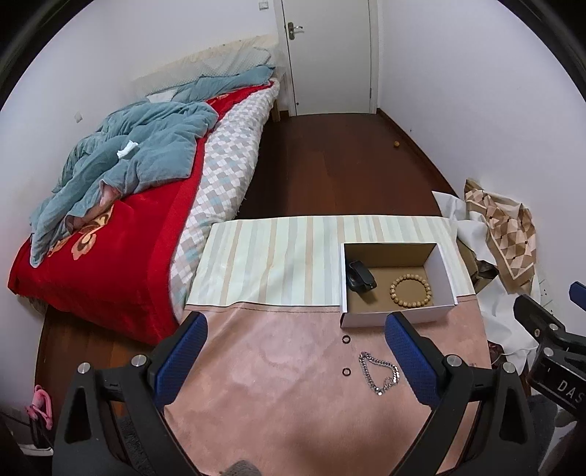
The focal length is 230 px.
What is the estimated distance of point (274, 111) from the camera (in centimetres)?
191.4

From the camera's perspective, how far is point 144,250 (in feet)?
1.331

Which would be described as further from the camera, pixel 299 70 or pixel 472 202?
pixel 299 70

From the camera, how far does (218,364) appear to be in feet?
1.034

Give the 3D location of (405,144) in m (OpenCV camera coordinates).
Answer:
(0.909, -0.856, 1.546)

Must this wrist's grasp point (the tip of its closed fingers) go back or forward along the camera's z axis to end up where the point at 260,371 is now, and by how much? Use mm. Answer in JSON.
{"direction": "forward", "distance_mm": 178}

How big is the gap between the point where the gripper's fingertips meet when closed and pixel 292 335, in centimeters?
23.5

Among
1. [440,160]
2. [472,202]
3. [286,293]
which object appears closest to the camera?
[286,293]

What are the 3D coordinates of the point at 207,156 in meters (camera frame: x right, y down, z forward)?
(-0.291, -0.307, 0.662)

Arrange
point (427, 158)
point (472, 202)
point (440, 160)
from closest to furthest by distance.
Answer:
point (472, 202) < point (440, 160) < point (427, 158)

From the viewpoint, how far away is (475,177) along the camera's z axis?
2.712 ft

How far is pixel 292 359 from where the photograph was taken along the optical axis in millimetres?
318

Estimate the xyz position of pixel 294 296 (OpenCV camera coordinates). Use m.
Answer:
(-0.001, 0.083, 0.383)

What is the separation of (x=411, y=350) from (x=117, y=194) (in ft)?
2.744

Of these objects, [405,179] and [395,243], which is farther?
[405,179]

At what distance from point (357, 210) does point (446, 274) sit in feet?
2.823

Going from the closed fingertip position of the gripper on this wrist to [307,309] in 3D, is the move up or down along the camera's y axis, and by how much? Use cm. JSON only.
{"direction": "down", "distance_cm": 6.7}

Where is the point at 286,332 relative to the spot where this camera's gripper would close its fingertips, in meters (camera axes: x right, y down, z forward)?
(-0.013, 0.101, 0.216)

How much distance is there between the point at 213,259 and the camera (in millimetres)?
447

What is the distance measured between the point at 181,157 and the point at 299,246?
462 mm

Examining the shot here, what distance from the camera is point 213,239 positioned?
1.575ft

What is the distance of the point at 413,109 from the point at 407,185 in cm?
69.4

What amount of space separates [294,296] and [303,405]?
186 millimetres

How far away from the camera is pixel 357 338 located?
32.8 cm

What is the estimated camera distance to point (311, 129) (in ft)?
5.846

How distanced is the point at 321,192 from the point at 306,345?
102.8 cm

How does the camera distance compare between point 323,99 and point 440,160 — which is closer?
point 440,160
